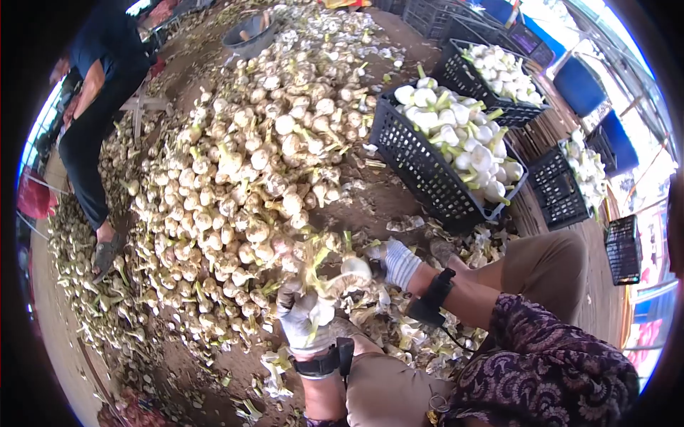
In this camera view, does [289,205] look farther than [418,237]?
No

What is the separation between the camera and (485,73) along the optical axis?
490 millimetres

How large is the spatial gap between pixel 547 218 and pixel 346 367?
0.915m

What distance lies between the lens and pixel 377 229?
2.189ft

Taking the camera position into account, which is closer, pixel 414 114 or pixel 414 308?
pixel 414 308

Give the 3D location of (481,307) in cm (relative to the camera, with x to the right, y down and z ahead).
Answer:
(20.9, 13.5, 29.0)

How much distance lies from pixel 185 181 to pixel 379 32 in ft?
4.528

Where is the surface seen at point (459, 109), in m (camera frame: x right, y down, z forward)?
(0.277, -0.291, 0.459)

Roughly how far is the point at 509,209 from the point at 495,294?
2.002 ft

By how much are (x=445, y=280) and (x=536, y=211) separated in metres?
0.693

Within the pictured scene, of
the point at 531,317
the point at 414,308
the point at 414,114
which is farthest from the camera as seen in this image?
the point at 414,114

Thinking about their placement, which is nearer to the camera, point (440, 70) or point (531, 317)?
point (531, 317)

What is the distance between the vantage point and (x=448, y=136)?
46.2 cm

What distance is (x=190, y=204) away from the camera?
49.9 cm

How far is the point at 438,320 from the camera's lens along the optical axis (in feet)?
1.091

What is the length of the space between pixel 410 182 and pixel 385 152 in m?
0.130

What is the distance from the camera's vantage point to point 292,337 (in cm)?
28.8

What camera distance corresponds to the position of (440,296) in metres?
0.334

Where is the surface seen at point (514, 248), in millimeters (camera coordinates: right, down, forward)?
(351, 55, 375)

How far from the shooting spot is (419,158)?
1.894ft

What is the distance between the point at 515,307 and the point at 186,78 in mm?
1682

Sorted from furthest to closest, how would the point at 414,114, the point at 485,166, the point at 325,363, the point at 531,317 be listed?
the point at 414,114 > the point at 485,166 > the point at 325,363 > the point at 531,317

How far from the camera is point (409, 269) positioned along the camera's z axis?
0.368 metres
